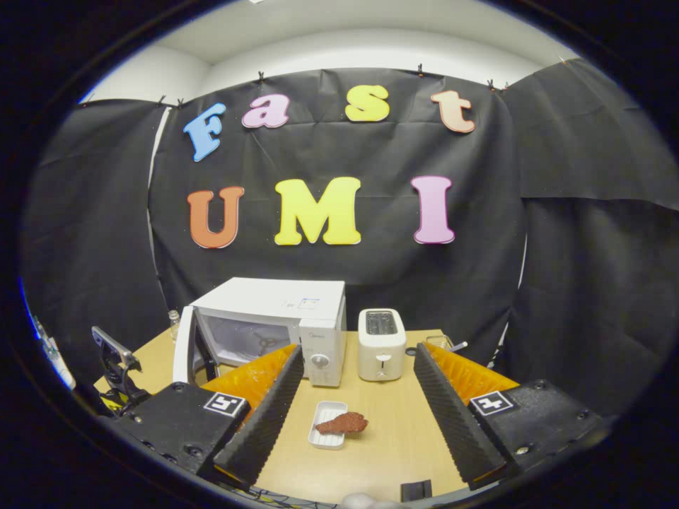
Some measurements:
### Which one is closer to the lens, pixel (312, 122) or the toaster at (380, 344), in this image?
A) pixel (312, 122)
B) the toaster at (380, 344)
B

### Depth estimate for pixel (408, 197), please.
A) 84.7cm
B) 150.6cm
A

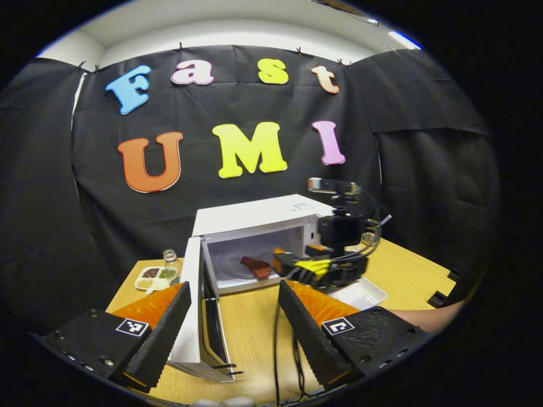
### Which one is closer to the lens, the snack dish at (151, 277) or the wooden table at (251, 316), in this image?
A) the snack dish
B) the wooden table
B

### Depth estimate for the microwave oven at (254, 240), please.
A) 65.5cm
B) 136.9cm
A

